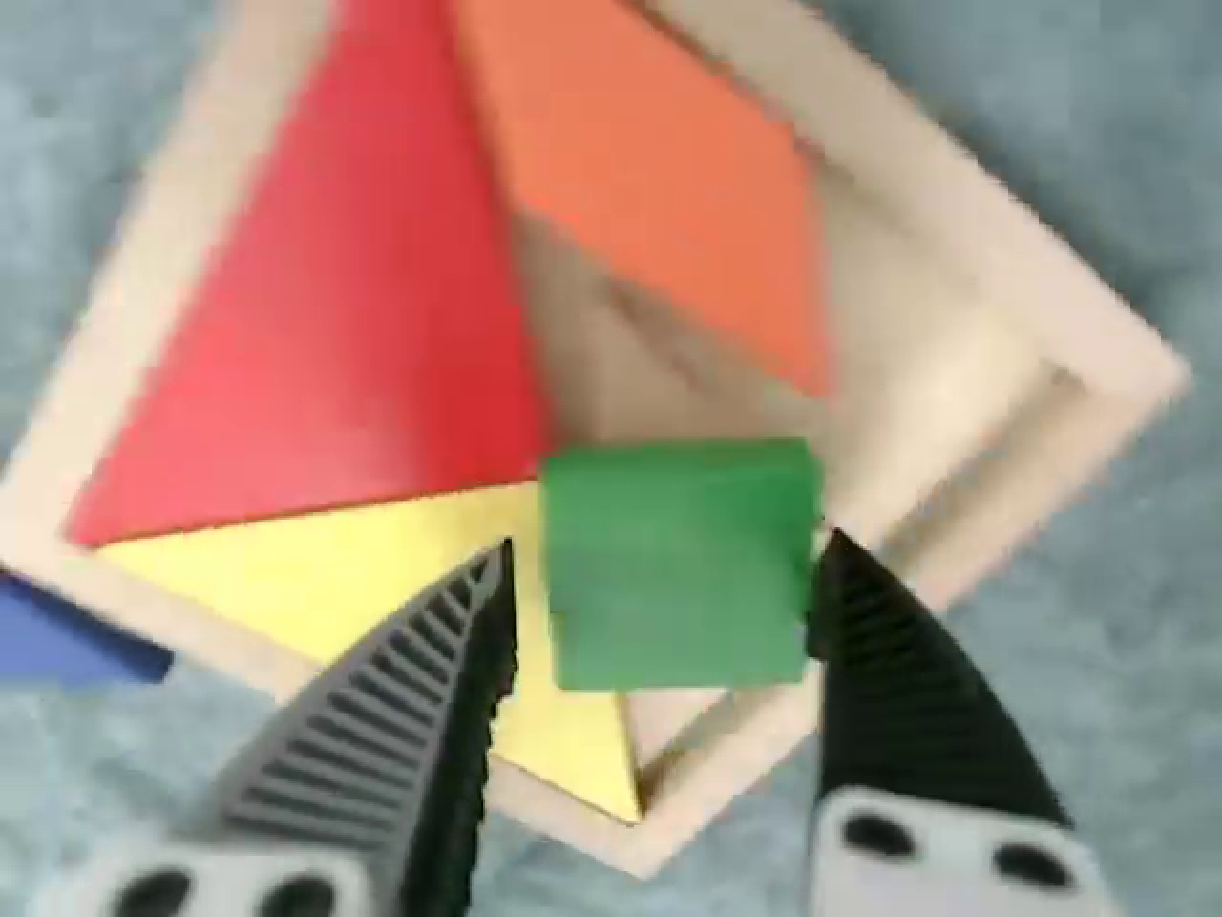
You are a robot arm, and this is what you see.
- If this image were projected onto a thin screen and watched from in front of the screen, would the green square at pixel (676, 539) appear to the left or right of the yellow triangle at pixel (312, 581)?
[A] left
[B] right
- B
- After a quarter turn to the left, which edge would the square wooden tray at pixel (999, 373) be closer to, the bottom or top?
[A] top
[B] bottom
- A
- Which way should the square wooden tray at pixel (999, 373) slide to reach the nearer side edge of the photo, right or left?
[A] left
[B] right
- B
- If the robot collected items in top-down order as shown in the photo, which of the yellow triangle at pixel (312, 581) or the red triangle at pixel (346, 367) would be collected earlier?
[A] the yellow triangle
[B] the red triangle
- B
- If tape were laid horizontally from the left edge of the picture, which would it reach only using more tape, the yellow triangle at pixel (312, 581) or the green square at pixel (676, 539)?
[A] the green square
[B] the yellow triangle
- A
